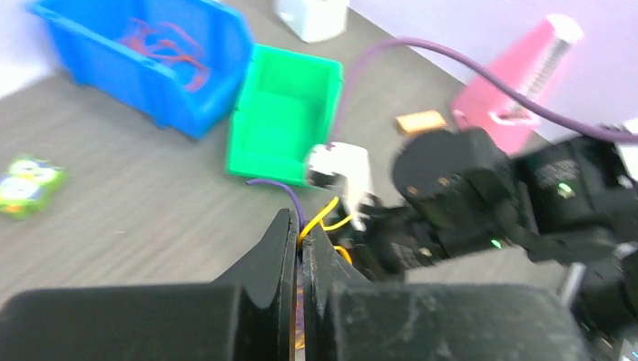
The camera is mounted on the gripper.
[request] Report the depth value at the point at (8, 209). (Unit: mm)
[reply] Estimated at 405 millimeters.
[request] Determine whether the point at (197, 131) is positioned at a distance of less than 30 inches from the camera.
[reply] Yes.
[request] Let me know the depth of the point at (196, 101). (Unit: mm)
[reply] Maybe 556 millimeters.
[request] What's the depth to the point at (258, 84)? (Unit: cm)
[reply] The depth is 55.6 centimeters.
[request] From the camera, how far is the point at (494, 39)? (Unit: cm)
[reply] Roughly 68.3 centimeters from the viewpoint.
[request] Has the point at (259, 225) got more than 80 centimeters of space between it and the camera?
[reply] No.
